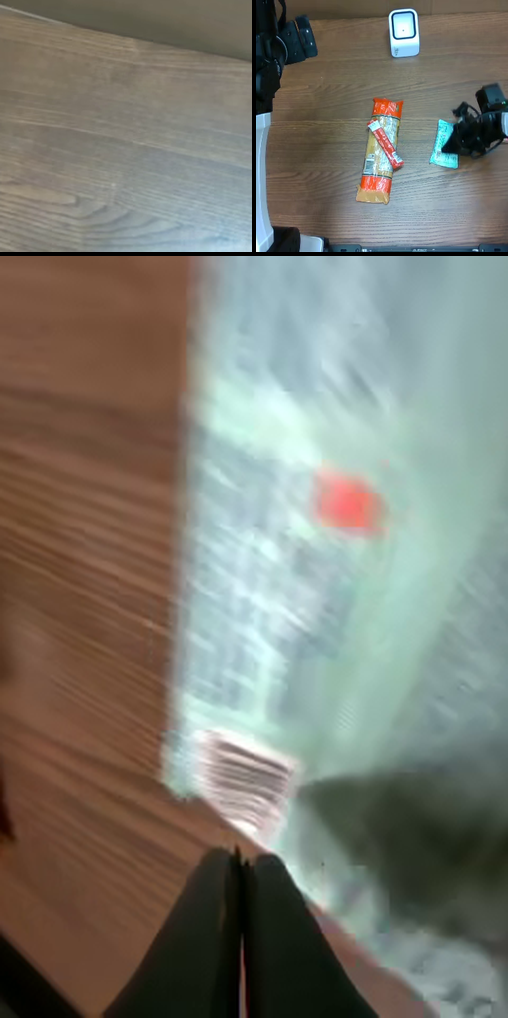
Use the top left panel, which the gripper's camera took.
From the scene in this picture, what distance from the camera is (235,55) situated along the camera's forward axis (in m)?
0.621

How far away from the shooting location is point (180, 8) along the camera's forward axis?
568 mm

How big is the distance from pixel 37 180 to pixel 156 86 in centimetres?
21.2

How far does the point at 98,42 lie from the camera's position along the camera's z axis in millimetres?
619

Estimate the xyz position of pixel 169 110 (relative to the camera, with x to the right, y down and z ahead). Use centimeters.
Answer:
(5.8, -2.1, 57.4)

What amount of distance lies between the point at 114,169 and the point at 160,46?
0.205 metres

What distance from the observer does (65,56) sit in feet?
1.985

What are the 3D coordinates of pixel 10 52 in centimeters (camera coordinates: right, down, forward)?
(-17.4, -11.0, 60.5)

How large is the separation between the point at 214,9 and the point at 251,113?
150mm

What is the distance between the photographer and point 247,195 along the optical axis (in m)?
0.528

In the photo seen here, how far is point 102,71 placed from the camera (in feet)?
1.958

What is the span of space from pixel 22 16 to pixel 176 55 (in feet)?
0.816

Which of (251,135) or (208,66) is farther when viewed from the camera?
(208,66)

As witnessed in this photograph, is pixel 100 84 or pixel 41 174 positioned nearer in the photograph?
pixel 41 174

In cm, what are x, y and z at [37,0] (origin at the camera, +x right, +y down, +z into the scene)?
(-14.0, -19.7, 63.3)

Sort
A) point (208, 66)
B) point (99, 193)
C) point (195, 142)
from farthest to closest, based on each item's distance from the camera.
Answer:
point (208, 66), point (195, 142), point (99, 193)

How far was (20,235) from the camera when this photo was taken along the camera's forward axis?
493 millimetres

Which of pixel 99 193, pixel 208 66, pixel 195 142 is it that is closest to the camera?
pixel 99 193

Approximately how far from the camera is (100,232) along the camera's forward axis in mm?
500

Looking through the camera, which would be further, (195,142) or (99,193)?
(195,142)

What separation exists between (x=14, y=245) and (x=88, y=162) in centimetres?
13.6

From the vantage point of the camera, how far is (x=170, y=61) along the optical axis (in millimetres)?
609

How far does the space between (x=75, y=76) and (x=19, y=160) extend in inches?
5.75
